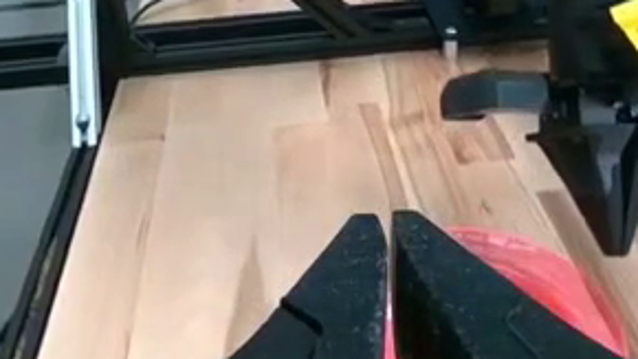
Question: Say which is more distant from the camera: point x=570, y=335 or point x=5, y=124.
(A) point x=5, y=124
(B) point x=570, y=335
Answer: A

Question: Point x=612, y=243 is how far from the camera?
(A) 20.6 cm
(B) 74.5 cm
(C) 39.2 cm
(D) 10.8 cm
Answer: C

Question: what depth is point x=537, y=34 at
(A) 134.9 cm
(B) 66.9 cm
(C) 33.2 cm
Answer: B

